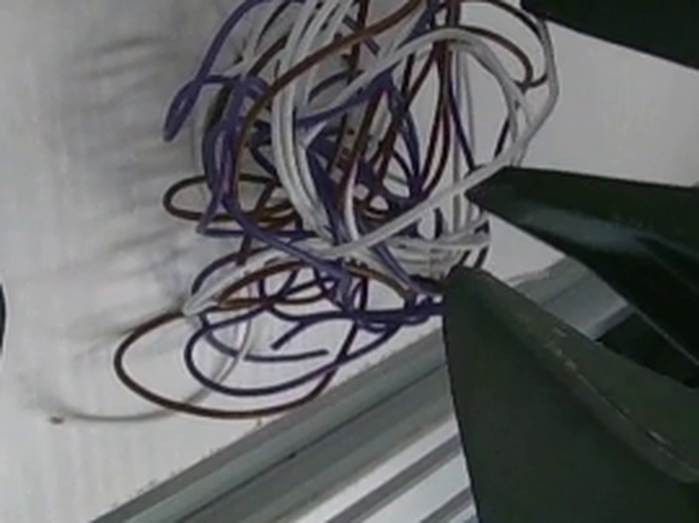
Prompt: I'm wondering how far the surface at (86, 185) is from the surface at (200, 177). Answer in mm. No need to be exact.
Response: Around 32 mm

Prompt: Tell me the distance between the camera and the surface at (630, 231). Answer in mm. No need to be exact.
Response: Around 196 mm

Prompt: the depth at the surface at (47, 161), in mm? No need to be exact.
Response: Around 199 mm

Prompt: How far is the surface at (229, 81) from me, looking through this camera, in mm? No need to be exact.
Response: Around 215 mm

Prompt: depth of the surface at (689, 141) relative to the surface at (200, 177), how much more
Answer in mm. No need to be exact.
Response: Around 215 mm

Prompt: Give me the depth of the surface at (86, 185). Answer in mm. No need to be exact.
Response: Around 209 mm

